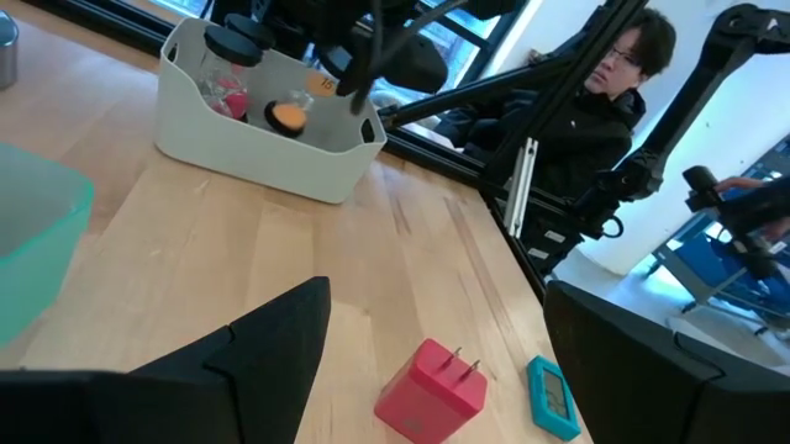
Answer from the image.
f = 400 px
If a cloth is pulled across the picture starting from the left edge, which gets covered first: the teal rectangle or the red plug-shaped block located at x=431, y=394?
=> the red plug-shaped block
Which object has less sideways clearance from the picture's left border, the teal rectangle or the red plug-shaped block located at x=431, y=394?
=> the red plug-shaped block
